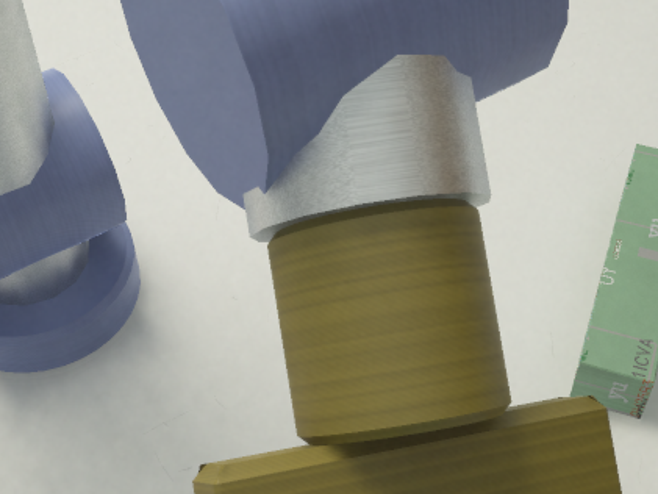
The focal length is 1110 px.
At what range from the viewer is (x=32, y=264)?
62.3 cm

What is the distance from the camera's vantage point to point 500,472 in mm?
326

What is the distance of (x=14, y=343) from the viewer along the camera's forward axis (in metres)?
0.632

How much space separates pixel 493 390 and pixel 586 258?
0.417 meters

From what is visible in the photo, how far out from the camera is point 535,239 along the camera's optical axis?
72.1 cm

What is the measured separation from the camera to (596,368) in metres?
0.611

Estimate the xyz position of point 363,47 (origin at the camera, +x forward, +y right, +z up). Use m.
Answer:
(0.300, 0.009, 0.054)

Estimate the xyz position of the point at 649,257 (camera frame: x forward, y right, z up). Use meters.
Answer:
(0.661, 0.191, -0.006)

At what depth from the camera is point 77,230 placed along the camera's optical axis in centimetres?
61.0

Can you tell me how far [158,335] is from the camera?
26.55 inches

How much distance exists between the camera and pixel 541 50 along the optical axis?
0.342 m

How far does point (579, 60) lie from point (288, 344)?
575 millimetres

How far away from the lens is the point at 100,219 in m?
0.615

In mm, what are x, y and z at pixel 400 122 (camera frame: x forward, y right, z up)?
(305, 20, 34)
